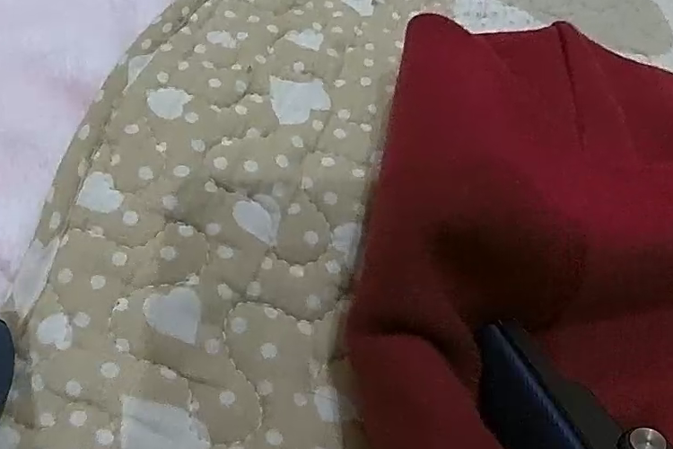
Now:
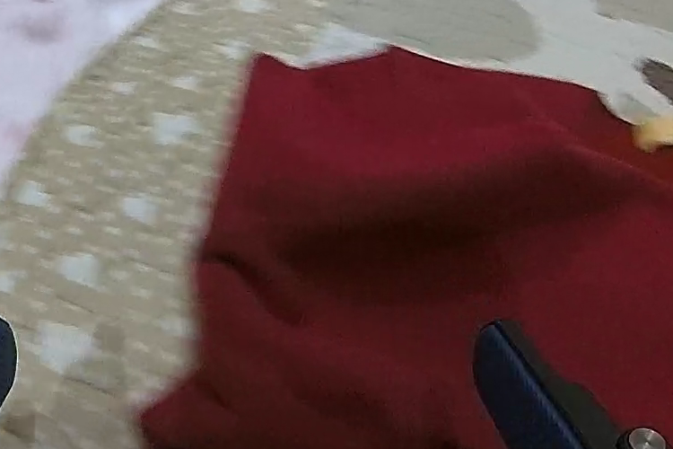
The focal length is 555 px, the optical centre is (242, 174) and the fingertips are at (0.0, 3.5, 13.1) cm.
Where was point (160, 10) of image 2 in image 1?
out of view
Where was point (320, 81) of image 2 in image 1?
[498, 55]
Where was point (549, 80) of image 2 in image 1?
out of view
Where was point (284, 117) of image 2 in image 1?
[465, 96]
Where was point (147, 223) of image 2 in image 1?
[271, 242]
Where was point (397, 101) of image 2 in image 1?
[576, 90]
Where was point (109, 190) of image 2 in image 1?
[213, 190]
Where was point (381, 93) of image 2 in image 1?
[560, 79]
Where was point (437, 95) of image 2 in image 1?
[611, 89]
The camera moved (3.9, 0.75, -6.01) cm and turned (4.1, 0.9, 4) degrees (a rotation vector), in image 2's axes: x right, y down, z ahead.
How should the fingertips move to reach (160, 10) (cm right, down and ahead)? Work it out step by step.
In image 1: out of view, so can't triangulate
Depth ≈ 26.6 cm
Right of the camera ≈ -4.1 cm
Down from the camera ≈ -8.2 cm
Offset = (right, down, depth) - fingertips = (-4.1, -8.2, 26.6) - (0.0, 3.5, 13.1) = (-4.1, -11.7, 13.5) cm
Would the fingertips close on that exact spot? no
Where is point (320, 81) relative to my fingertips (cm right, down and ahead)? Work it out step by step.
In image 1: (498, 55)
Lens distortion: too large to triangulate
Depth ≈ 21.8 cm
Right of the camera = (x - centre x) * depth / focal length = (320 - 242) * 21.8 / 555 = 3.1 cm
Down from the camera = (y - centre y) * depth / focal length = (81 - 174) * 21.8 / 555 = -3.7 cm
Offset = (right, down, depth) - fingertips = (3.1, -3.7, 21.8) - (0.0, 3.5, 13.1) = (3.1, -7.2, 8.7) cm
Would the fingertips close on that exact spot? no
